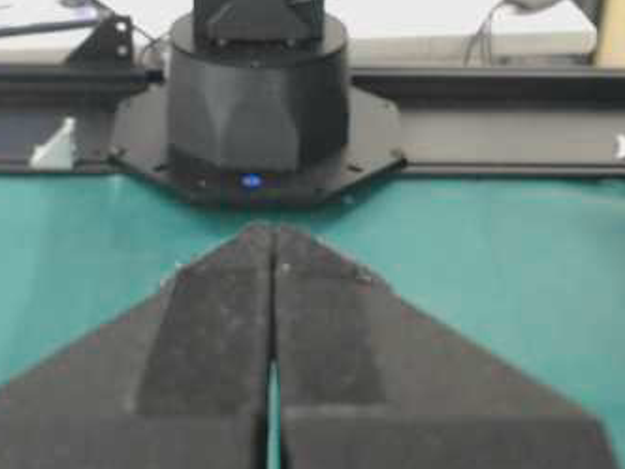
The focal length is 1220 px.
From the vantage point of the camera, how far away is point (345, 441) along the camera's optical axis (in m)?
0.10

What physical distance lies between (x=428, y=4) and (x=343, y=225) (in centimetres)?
48.5

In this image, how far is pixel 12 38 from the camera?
1.07 m

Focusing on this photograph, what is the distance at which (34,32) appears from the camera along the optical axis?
3.547 ft

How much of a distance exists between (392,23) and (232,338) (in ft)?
3.48

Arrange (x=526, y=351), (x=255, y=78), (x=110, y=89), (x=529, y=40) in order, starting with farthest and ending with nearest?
(x=529, y=40) > (x=110, y=89) > (x=255, y=78) > (x=526, y=351)

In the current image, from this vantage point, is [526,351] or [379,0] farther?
[379,0]

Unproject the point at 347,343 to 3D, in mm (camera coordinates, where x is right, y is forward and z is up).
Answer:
(3, 110, -10)

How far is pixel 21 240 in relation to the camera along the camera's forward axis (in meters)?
0.74

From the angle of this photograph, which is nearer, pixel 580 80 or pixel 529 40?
pixel 580 80

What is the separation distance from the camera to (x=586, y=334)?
677 mm

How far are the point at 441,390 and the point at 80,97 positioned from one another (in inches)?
33.97

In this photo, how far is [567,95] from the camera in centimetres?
96.2

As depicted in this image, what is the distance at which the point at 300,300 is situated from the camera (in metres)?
0.12

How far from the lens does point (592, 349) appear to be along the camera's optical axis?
0.66m

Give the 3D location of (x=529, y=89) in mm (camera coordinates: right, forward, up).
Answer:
(169, 960, 113)

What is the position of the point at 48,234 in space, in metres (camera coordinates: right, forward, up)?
(-0.162, 0.745, 0.000)

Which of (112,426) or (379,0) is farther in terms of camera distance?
(379,0)

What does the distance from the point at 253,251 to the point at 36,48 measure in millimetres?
963

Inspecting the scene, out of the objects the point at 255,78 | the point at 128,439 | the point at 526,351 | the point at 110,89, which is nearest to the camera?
the point at 128,439

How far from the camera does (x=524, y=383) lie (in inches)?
4.05

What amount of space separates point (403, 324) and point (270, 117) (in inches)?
26.01

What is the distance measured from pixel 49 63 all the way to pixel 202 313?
878 mm
